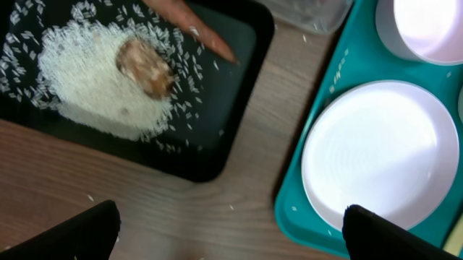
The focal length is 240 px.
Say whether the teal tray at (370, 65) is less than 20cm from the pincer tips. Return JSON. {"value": false}
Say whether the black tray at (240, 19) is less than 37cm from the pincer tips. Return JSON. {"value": true}
